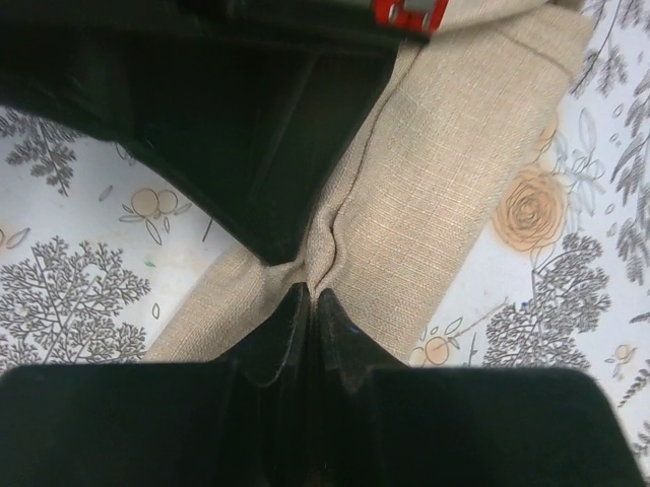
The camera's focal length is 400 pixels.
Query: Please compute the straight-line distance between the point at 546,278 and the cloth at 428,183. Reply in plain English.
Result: Just about 3 inches.
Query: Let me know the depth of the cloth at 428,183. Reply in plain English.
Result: 6 inches.
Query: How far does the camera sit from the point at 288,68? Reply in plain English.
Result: Maybe 3 inches.
